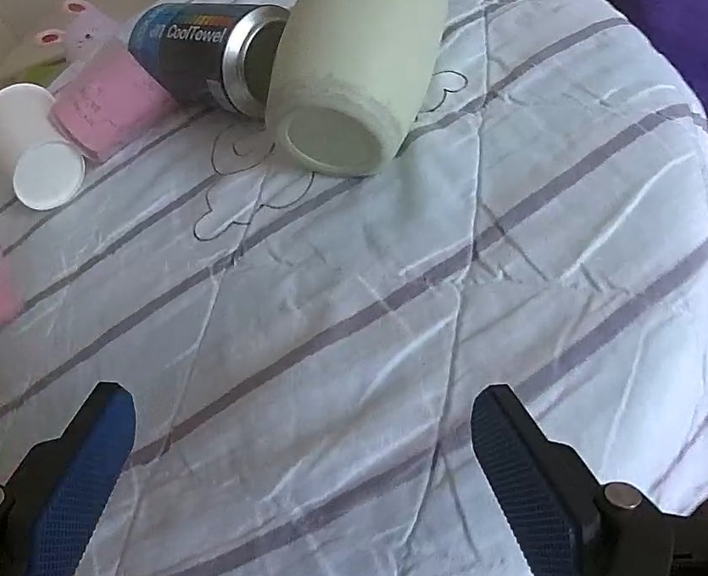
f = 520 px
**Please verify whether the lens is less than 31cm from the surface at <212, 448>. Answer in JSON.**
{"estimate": true}

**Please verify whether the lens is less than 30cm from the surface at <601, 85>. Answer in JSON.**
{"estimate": true}

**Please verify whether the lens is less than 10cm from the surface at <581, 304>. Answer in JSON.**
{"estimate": false}

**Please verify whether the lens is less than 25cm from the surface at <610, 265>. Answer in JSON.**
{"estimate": true}

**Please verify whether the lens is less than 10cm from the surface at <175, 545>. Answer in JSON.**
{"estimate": false}

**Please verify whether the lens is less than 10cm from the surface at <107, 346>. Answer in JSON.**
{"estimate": false}

